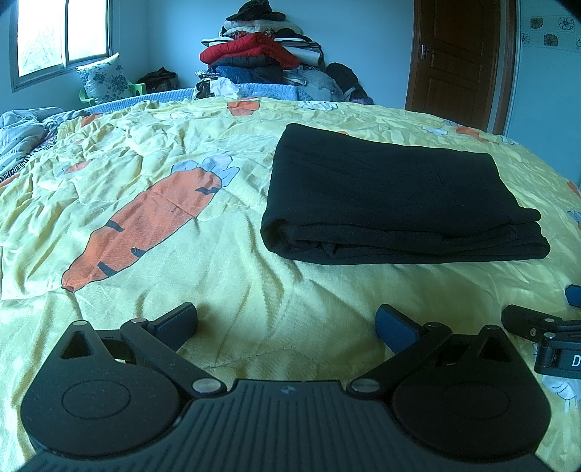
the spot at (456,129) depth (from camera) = 54.7 cm
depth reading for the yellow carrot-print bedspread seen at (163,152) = 34.8 cm
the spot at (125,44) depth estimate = 175.2 cm
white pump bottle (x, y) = not in this picture
